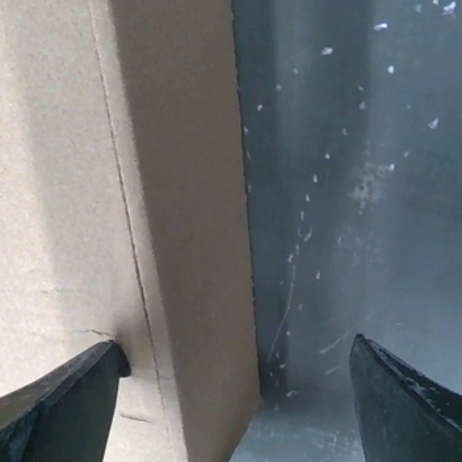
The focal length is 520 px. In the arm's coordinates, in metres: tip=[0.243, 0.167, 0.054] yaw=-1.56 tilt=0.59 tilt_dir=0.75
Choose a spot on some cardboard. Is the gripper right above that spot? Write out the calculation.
Cardboard: pixel (40, 189)
Spot straight below the gripper: (287, 286)
Offset right in the picture: about -0.044 m
Offset up in the picture: about 0.047 m
Picture right, in the arm's axes = (cos(yaw), sin(yaw)) = (cos(-1.56), sin(-1.56)) = (0.011, -1.000)
Picture up, in the arm's axes = (-sin(yaw), cos(yaw)) = (1.000, 0.011)
Move = offset right * picture right + offset up * picture up = -0.044 * (0.011, -1.000) + 0.047 * (1.000, 0.011) = (0.047, 0.045) m
Target = tip + move = (0.243, 0.167) + (0.047, 0.045) = (0.290, 0.212) m
Distance to move = sqrt(0.047^2 + 0.045^2) = 0.065 m
Lined up (within 0.02 m)? 0.065 >= 0.02, so no
